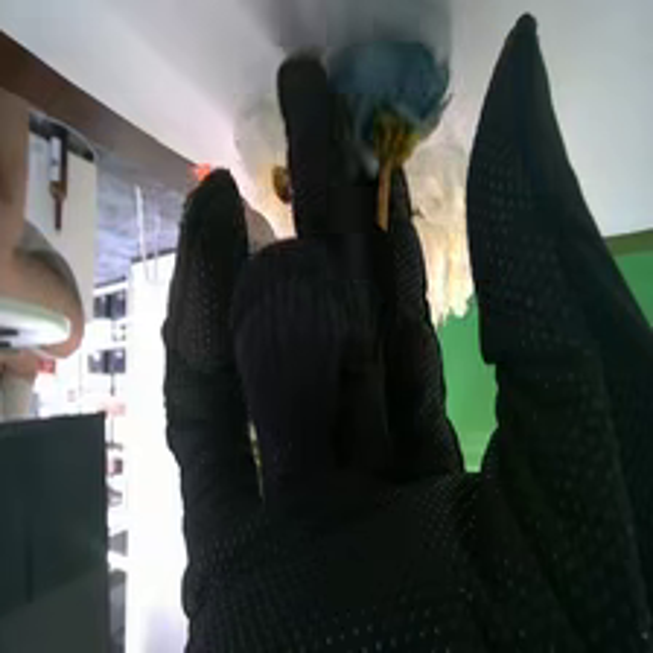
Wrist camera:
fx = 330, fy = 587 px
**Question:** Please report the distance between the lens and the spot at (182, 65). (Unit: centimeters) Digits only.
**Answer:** 11.6

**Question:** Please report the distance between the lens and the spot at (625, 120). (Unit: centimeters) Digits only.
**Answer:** 14.1

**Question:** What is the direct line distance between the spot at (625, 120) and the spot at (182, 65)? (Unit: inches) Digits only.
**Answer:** 7.1

